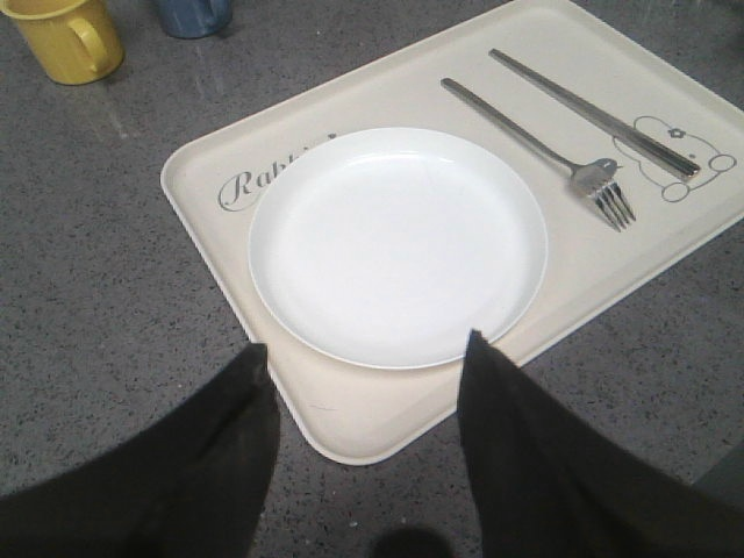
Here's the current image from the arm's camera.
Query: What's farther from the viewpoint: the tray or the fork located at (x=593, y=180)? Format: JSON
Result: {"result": "fork"}
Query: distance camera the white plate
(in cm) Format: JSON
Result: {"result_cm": 37.0}
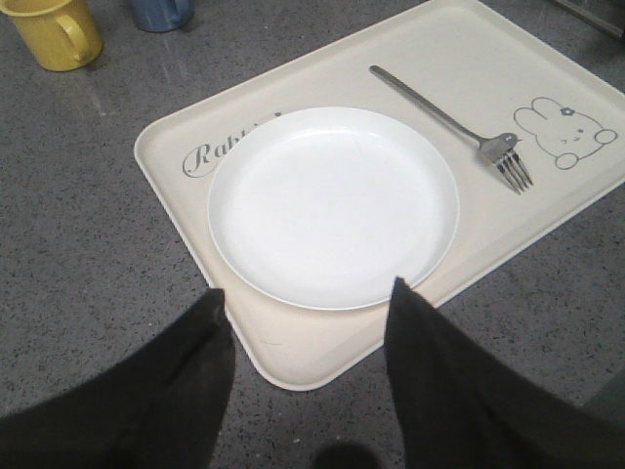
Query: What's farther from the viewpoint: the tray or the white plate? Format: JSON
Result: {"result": "tray"}
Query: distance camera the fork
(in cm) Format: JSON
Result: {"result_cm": 38.0}
